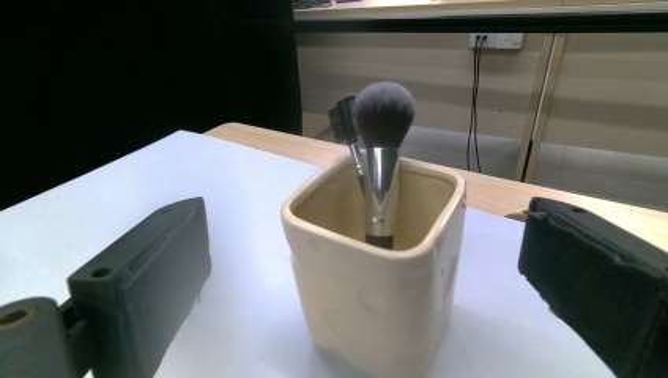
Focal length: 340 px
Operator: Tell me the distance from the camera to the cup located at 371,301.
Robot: 0.161 m
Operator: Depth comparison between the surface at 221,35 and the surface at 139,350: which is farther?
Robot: the surface at 221,35
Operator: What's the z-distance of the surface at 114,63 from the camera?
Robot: 0.855 m
